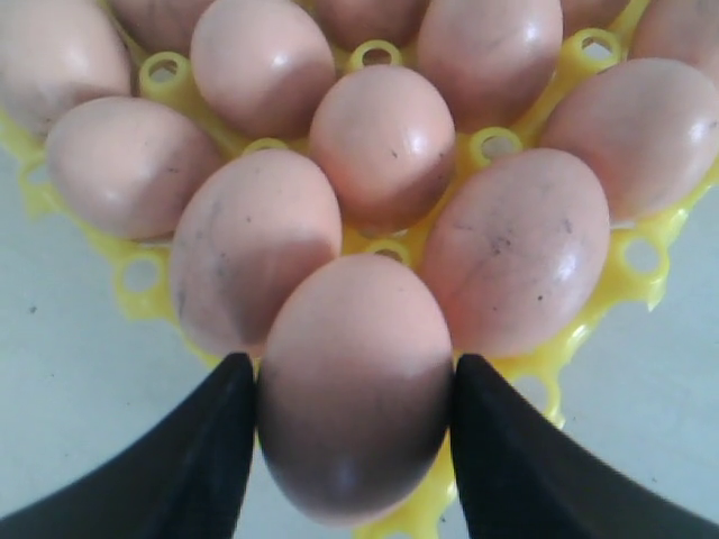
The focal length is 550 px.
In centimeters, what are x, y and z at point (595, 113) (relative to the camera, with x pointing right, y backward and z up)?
(6.4, -15.0, 3.6)

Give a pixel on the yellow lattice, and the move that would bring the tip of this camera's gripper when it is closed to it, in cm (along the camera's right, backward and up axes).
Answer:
[629, 276], offset (7.4, -3.1, 2.4)

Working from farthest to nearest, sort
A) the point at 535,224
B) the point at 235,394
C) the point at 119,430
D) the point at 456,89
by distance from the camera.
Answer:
the point at 119,430 → the point at 456,89 → the point at 535,224 → the point at 235,394

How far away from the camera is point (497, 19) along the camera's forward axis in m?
0.155

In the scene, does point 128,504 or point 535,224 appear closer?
point 128,504

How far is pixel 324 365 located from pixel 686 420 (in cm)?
14.3

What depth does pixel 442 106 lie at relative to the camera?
0.152 meters

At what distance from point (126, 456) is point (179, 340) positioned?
12.7cm

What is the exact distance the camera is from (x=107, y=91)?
174 millimetres

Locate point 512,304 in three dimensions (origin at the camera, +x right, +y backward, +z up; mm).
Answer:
(37, -131, -14)

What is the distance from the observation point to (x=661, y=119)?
0.463 feet

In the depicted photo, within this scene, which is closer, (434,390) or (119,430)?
(434,390)

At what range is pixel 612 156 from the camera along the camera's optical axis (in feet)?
0.483

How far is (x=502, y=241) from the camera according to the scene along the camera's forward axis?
0.131 metres

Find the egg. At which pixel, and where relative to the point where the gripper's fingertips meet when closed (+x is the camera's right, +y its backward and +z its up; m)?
(353,437), offset (0.000, 0.019, -0.003)

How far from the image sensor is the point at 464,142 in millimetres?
174

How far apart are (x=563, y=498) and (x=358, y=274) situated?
5.8 cm

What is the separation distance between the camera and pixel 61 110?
0.170m

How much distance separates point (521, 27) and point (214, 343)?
0.119 m
